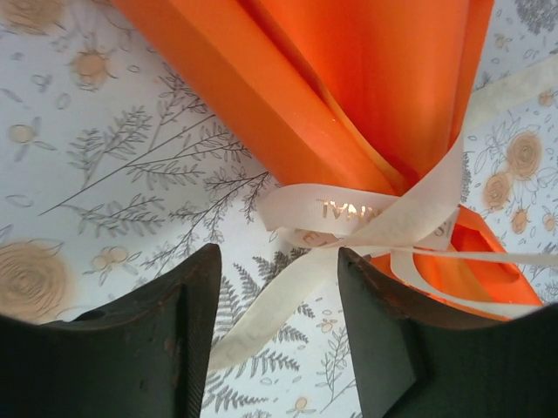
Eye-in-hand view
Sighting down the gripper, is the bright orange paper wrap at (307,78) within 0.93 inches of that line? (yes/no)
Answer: no
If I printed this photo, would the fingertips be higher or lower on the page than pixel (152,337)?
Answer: In the photo, the fingertips appear higher than pixel (152,337).
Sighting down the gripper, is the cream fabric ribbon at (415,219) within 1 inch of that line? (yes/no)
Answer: no
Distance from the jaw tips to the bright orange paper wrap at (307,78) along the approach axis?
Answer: Close to 6.6 centimeters.
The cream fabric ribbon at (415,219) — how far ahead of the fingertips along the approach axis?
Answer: Approximately 2.9 centimeters.
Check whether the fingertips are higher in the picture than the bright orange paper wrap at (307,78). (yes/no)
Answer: No.
